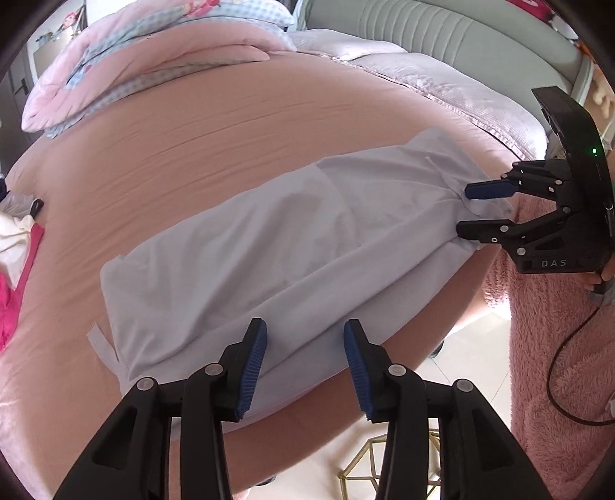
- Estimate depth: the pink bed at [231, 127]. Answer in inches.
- ~11.6 inches.
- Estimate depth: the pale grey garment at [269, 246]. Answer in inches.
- ~6.0 inches.
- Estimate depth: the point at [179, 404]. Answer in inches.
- ~2.4 inches.
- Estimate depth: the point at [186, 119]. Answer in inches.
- ~12.5 inches.
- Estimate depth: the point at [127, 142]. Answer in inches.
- ~11.4 inches.
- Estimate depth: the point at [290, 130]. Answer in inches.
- ~11.4 inches.
